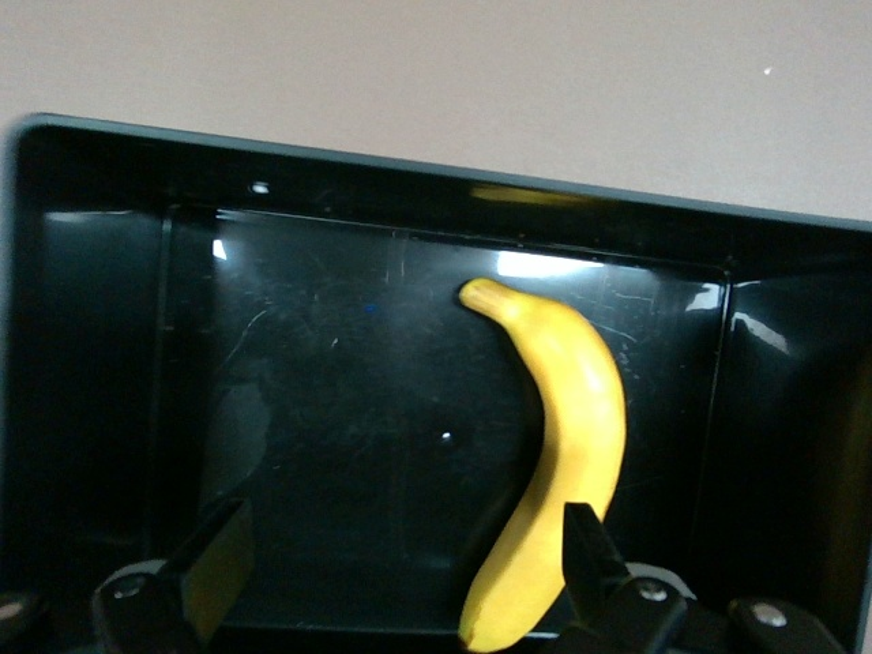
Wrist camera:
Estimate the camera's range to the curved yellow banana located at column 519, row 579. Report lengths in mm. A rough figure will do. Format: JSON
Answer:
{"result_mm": 251}
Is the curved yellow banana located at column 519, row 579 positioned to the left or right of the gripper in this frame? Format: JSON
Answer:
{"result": "right"}
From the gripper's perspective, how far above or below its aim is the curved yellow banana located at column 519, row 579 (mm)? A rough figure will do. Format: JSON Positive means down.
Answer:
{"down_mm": 63}
